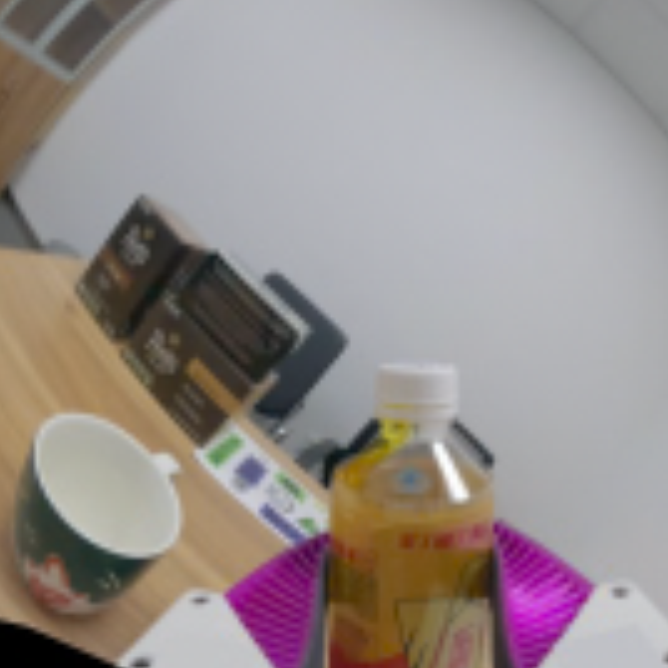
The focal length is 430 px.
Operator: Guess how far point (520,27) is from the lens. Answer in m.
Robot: 1.53 m
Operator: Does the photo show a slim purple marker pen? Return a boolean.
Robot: false
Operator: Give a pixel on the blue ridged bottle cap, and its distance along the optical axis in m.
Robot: I don't see the blue ridged bottle cap anywhere in the frame.
